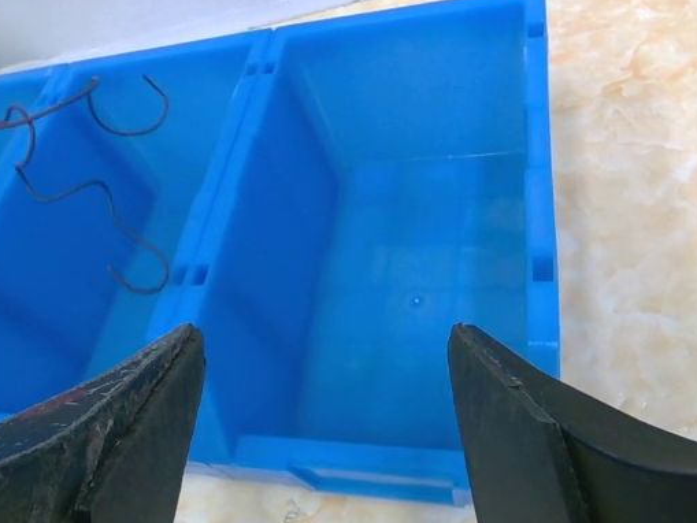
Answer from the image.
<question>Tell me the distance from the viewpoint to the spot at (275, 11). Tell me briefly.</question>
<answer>58.4 centimetres from the camera.</answer>
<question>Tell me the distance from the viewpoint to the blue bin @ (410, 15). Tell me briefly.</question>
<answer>31.7 centimetres from the camera.</answer>
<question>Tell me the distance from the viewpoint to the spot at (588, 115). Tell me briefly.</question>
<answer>39.0 centimetres from the camera.</answer>
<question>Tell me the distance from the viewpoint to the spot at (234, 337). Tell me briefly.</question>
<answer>27.1 centimetres from the camera.</answer>
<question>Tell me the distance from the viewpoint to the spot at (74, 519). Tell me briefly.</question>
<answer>7.6 centimetres from the camera.</answer>
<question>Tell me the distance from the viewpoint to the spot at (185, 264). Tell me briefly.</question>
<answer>26.3 centimetres from the camera.</answer>
